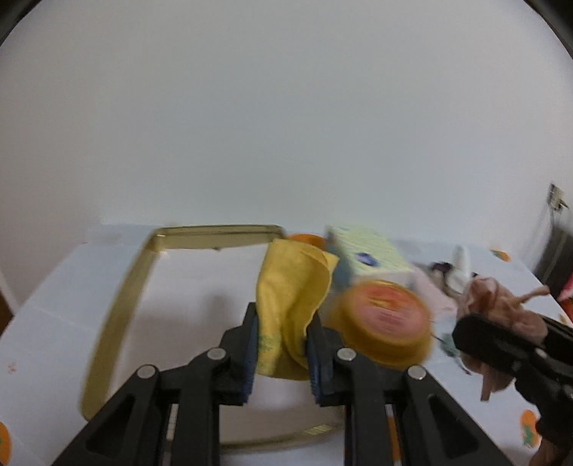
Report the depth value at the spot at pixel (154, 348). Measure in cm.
18.2 cm
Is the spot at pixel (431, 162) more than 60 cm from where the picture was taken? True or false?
false
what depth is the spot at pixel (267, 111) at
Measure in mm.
325 mm
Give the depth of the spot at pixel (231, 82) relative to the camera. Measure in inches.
11.6 in
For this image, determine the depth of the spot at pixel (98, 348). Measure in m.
0.142 m
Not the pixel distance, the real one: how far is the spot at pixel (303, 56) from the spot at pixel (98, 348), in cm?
44.5 cm
